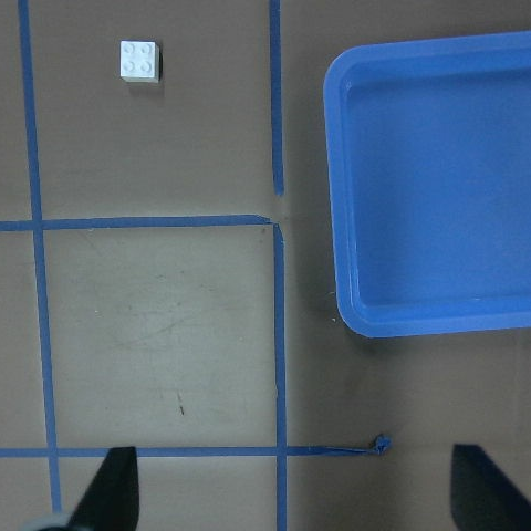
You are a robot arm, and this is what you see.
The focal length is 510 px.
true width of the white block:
3.5 cm
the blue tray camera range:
49.1 cm
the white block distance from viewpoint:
47.5 cm
